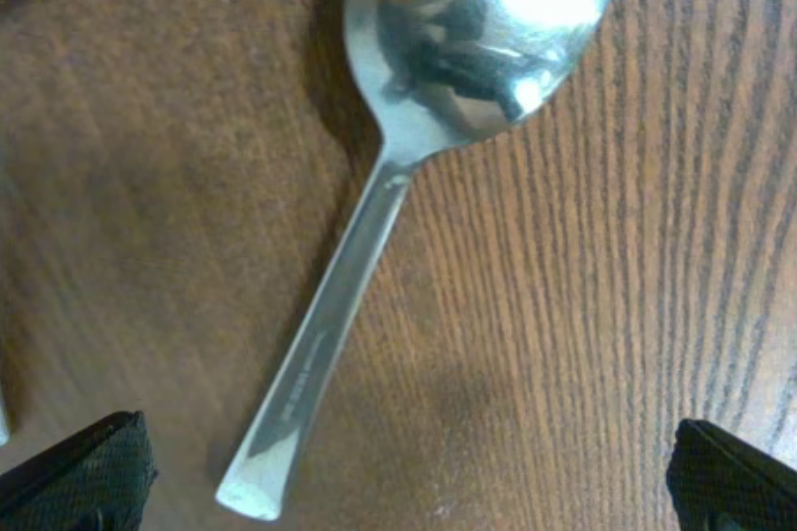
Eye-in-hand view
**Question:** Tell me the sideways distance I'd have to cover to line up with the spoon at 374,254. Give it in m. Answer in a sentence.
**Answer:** To line the gripper up with the spoon at 374,254, it needs to move 0.007 meters to the left.

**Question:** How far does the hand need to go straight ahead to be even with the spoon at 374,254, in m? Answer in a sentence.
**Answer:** For the fingertips to be even with the spoon at 374,254, the arm must advance 0.042 meters.

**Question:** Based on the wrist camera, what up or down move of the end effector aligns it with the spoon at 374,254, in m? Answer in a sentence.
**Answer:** The up/down move of the end effector in its own frame that lines it up with the spoon at 374,254 is 0.014 meters up.

